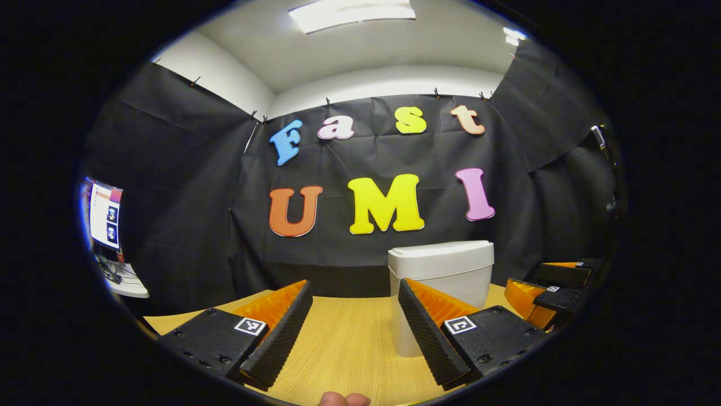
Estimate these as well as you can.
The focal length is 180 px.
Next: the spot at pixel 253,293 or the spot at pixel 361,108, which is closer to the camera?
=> the spot at pixel 253,293
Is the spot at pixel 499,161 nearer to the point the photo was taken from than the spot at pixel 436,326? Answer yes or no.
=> no
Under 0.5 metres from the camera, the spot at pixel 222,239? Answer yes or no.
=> no
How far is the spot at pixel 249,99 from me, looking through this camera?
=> about 1.139 metres
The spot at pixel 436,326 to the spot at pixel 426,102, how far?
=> about 1.318 metres
